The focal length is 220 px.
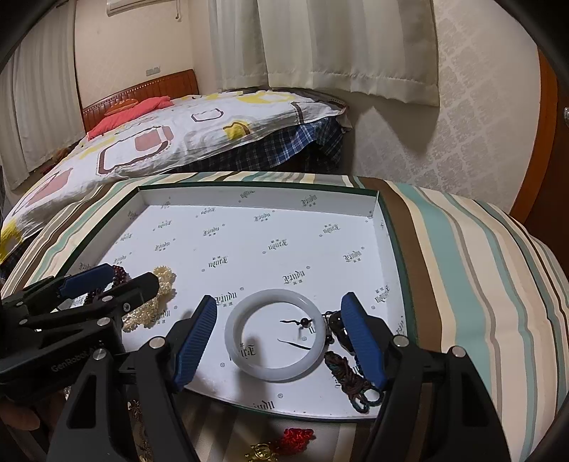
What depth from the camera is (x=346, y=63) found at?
55.4 cm

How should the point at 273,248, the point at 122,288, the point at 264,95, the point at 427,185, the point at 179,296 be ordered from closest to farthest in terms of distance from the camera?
1. the point at 122,288
2. the point at 179,296
3. the point at 273,248
4. the point at 427,185
5. the point at 264,95

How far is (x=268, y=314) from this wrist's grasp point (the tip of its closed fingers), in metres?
0.034

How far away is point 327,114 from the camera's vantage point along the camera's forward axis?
70.3cm

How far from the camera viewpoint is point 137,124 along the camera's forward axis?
2.644ft

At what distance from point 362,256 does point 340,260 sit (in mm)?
24

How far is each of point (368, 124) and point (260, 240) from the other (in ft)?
2.498

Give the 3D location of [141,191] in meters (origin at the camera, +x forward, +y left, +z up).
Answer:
(0.276, 0.206, 0.079)

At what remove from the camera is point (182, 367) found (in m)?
0.065

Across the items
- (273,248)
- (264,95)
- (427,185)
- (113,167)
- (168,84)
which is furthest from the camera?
(168,84)

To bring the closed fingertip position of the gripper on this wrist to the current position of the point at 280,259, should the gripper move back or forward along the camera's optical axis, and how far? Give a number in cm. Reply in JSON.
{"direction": "forward", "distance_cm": 6.8}

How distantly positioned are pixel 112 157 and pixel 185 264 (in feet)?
1.913

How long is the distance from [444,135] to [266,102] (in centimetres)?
65.6

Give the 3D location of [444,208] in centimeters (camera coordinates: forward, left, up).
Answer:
(24.7, -24.5, 5.1)

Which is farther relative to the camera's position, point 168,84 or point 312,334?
point 168,84

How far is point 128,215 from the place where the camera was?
260 millimetres

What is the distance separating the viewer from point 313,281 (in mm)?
178

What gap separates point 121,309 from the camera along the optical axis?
0.308ft

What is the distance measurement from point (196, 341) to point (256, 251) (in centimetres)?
13.0

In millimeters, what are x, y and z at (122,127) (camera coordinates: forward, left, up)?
(946, 953, 716)

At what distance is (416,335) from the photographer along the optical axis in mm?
104

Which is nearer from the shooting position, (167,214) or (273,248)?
(273,248)

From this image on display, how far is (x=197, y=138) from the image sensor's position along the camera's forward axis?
0.571m

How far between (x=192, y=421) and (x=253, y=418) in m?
0.041

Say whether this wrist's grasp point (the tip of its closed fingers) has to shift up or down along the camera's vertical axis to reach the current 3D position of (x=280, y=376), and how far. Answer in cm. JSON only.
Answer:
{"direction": "down", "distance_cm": 4.7}

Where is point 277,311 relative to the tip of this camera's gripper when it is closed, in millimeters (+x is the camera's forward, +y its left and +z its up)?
(30, 1, -15)

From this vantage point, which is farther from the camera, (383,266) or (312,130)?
(312,130)
